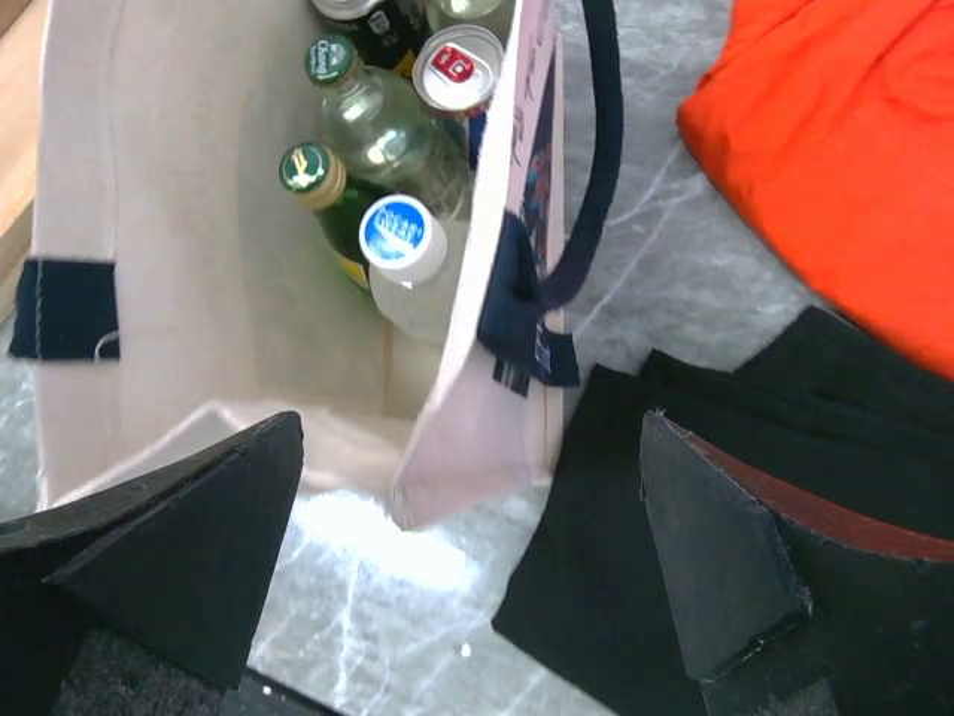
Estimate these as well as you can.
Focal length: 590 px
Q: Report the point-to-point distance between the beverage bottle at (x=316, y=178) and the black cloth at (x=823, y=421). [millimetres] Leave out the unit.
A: 303
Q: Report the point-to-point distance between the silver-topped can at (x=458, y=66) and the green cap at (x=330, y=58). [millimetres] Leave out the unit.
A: 68
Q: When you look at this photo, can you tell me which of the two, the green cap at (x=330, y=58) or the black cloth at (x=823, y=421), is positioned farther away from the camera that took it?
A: black cloth
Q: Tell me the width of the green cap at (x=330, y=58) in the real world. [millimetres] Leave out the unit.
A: 25
